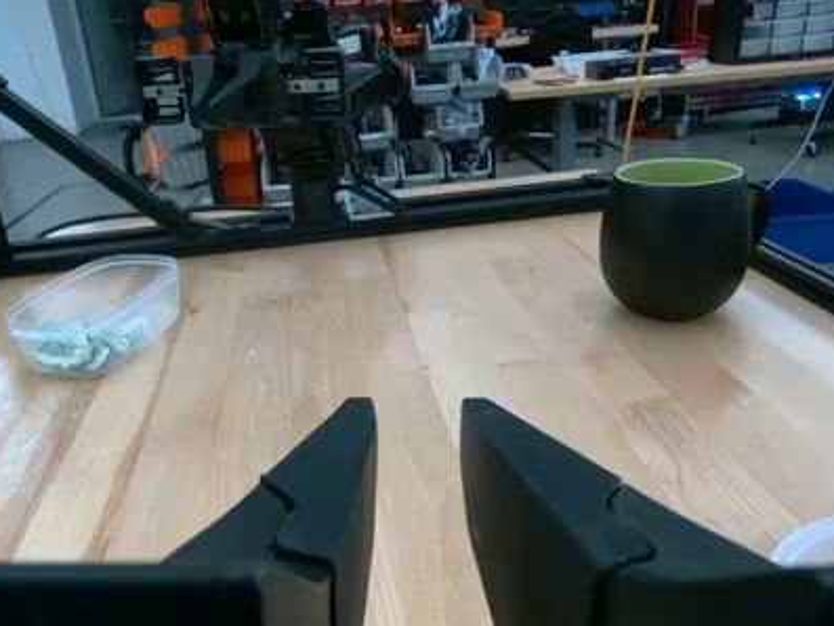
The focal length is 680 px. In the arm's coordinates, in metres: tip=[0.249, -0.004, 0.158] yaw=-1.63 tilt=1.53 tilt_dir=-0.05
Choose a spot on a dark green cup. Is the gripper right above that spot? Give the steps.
Dark green cup: pixel (687, 213)
Where the gripper would land: below the picture
Offset right in the picture ≈ 0.208 m
Offset up in the picture ≈ 0.353 m
Picture right, in the arm's axes = (cos(yaw), sin(yaw)) = (cos(-1.63), sin(-1.63)) = (-0.059, -0.998)
Picture up, in the arm's axes = (-sin(yaw), cos(yaw)) = (0.998, -0.059)
Move = offset right × picture right + offset up × picture up = 0.208 × (-0.059, -0.998) + 0.353 × (0.998, -0.059) = (0.340, -0.228) m
Target = tip + move = (0.249, -0.004) + (0.340, -0.228) = (0.589, -0.232) m
Distance to move = √(0.340² + (-0.228)²) = 0.409 m
Lined up (within 0.02 m)? 0.409 ≥ 0.02, so no
